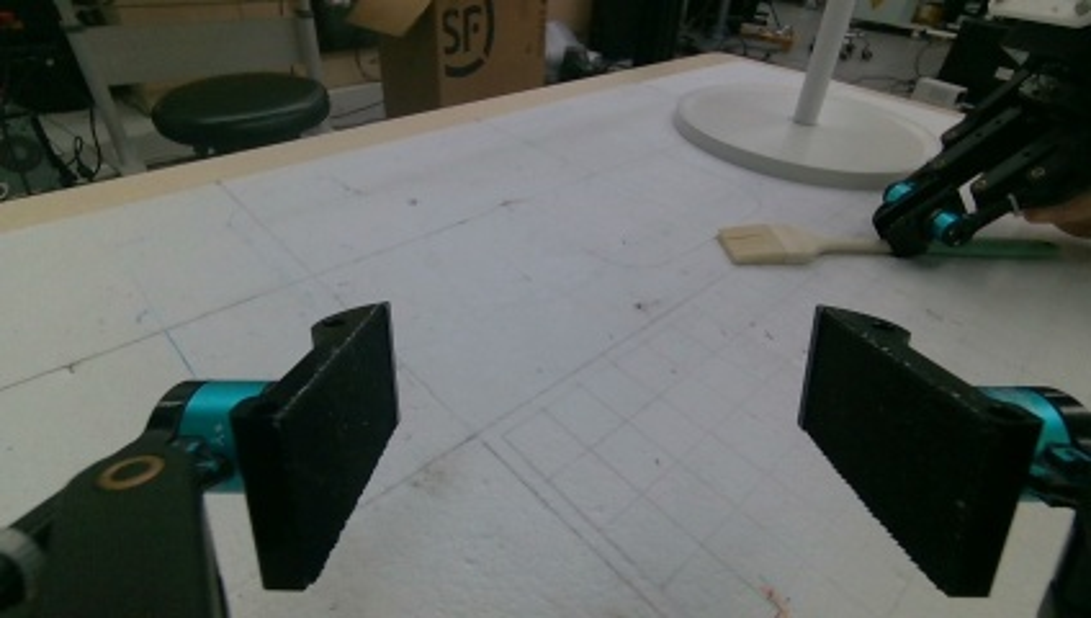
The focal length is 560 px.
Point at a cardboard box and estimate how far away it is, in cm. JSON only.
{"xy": [459, 45], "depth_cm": 165.8}
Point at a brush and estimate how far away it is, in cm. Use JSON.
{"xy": [770, 243], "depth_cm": 31.1}
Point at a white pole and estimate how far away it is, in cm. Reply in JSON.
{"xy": [832, 29], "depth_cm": 41.8}
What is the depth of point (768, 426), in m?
0.209
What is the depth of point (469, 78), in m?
1.741
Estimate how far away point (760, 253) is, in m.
0.303
